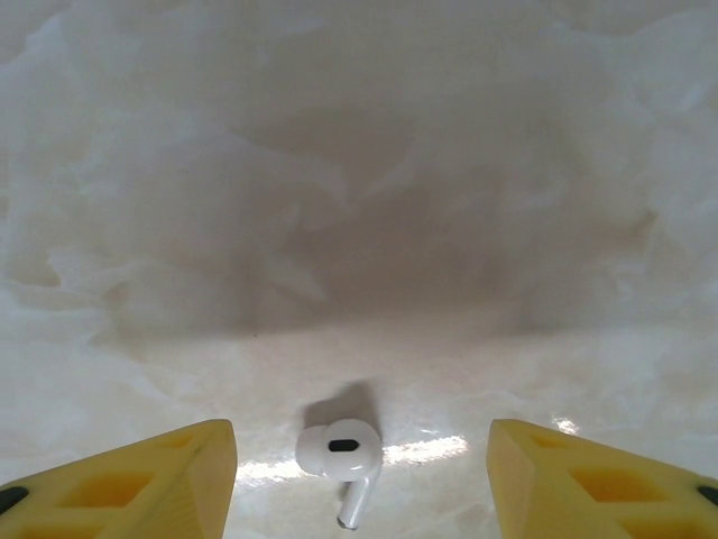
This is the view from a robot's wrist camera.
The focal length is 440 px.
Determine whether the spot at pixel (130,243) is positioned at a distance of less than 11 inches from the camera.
Yes.
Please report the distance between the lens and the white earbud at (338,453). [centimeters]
Close to 10.9 centimeters.
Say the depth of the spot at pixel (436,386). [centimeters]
The depth is 11.9 centimeters.
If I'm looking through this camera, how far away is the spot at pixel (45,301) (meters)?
0.115 meters from the camera.
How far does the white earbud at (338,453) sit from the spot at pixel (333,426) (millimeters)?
8 millimeters
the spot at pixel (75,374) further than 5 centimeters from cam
Yes.
